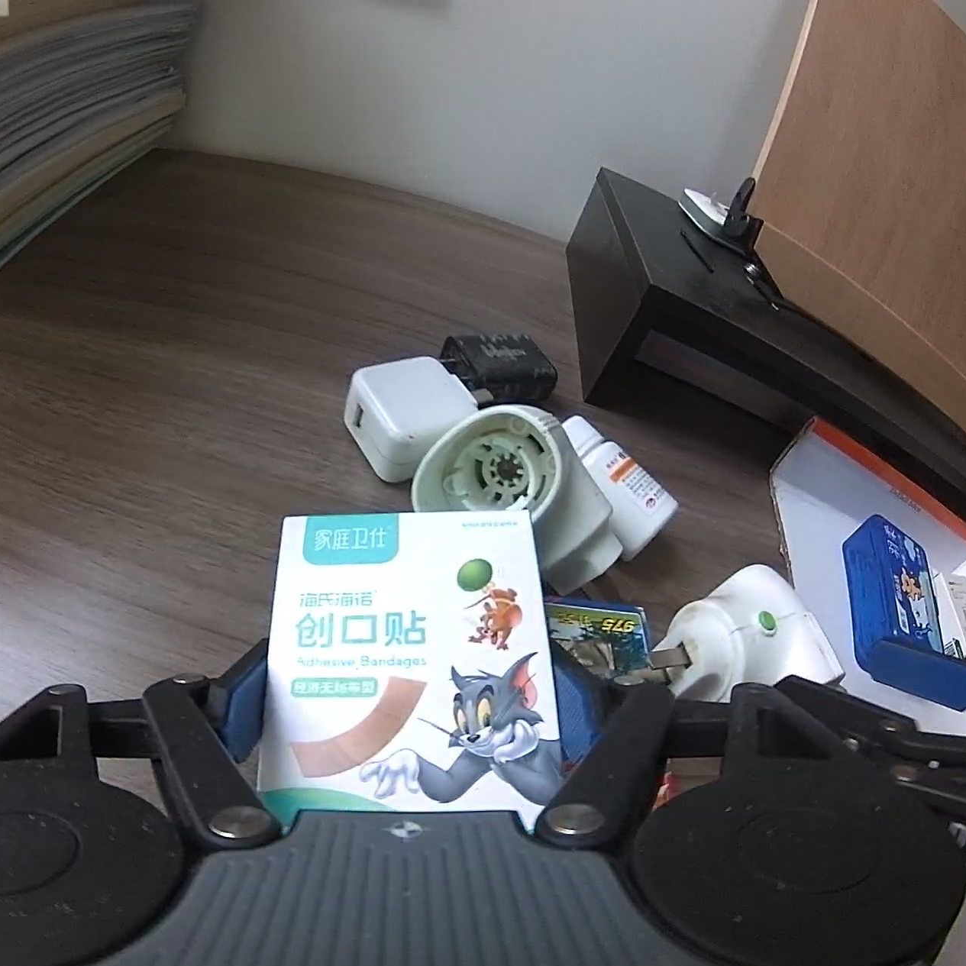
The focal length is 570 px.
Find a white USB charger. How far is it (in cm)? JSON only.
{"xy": [398, 421], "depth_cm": 20.0}
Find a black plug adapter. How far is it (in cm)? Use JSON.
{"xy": [501, 367], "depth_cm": 24.3}
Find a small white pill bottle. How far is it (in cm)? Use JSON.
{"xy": [623, 489], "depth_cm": 20.5}
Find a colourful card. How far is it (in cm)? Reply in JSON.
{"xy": [600, 634], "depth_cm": 17.7}
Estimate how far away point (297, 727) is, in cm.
11.9
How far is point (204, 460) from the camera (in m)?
0.204
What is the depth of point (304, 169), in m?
0.382
